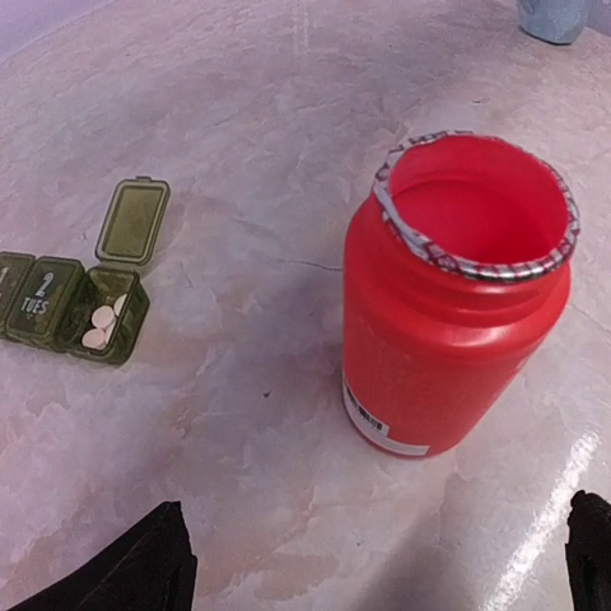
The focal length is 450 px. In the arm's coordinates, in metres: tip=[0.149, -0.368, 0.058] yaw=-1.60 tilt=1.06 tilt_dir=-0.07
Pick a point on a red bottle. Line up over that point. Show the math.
Red bottle: at (461, 238)
Going straight down, the gripper lands at: (367, 545)
Offset right in the image ≈ 0.019 m
Offset up in the image ≈ 0.061 m
Image right, in the arm's axes = (cos(yaw), sin(yaw)) = (cos(-1.60), sin(-1.60)) = (-0.029, -1.000)
Image up, in the arm's axes = (-sin(yaw), cos(yaw)) = (1.000, -0.029)
Move = offset right × image right + offset up × image up = 0.019 × (-0.029, -1.000) + 0.061 × (1.000, -0.029) = (0.060, -0.021) m
Target = tip + move = (0.149, -0.368) + (0.060, -0.021) = (0.209, -0.389) m
Length of the move = √(0.060² + (-0.021)²) = 0.064 m
Lined up before the move (within 0.02 m)? 0.064 ≥ 0.02, so no
